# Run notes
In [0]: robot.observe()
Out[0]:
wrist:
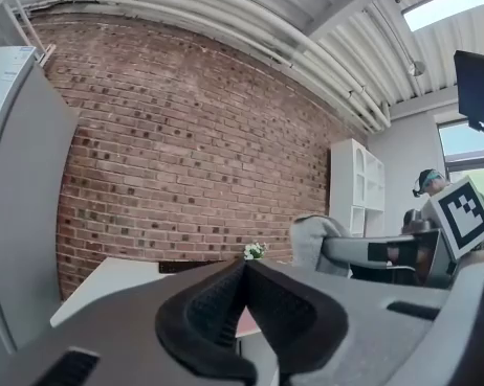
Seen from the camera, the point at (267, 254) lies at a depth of 121.8 centimetres.
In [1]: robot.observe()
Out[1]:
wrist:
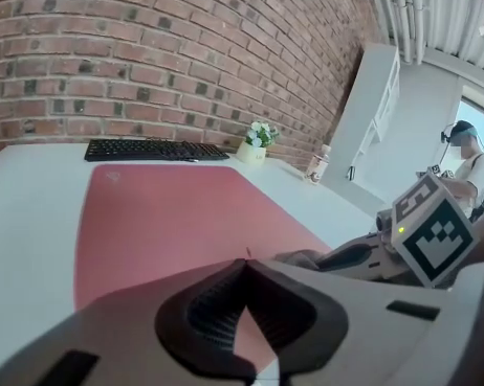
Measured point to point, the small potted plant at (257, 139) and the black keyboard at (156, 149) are 34.5 centimetres apart.
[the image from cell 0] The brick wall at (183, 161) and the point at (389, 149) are 293.9 centimetres apart.
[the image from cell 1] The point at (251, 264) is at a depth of 10.0 centimetres.
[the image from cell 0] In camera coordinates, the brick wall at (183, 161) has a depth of 94.8 centimetres.
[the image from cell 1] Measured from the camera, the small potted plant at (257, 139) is 56.1 centimetres away.
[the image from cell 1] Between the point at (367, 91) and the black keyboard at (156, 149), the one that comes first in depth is the black keyboard at (156, 149).
